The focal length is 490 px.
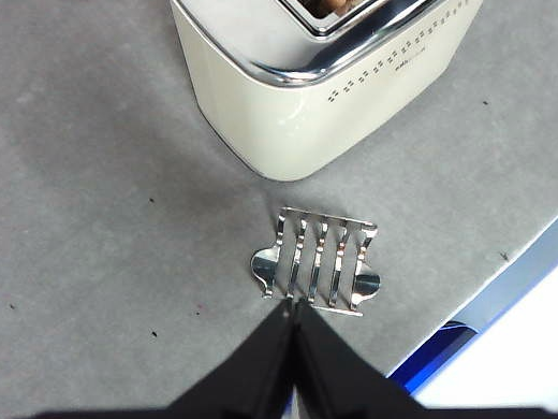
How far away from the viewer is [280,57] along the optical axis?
11.82 inches

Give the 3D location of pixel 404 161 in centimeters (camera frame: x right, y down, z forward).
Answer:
(12.3, -4.7, 47.8)

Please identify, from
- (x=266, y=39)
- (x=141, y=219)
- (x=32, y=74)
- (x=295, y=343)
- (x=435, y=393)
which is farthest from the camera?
(x=32, y=74)

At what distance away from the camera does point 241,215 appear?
1.499 feet

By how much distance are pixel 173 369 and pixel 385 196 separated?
0.25 m

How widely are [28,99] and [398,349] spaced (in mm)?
426

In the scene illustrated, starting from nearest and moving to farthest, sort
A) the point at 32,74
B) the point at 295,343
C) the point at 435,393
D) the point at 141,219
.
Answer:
the point at 295,343 → the point at 435,393 → the point at 141,219 → the point at 32,74

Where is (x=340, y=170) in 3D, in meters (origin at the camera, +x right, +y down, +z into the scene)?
(0.060, -0.038, 0.474)

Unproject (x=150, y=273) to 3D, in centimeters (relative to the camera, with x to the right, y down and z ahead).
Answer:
(-11.4, 5.7, 43.7)

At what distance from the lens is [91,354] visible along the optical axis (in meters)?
0.41

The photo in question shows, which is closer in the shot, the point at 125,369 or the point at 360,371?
the point at 360,371

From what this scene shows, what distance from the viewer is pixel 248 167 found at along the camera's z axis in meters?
0.47

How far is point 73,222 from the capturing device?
0.45m

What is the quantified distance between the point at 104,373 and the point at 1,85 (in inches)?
11.98

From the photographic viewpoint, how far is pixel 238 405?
7.9 cm

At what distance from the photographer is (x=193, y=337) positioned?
0.42 meters

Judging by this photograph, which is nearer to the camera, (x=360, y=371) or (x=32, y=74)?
(x=360, y=371)

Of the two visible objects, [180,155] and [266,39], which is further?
[180,155]

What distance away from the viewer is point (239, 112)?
36.7 cm

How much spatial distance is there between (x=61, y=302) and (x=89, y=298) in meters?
0.02

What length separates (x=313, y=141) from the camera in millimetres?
386

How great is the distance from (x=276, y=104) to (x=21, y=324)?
29.0 cm
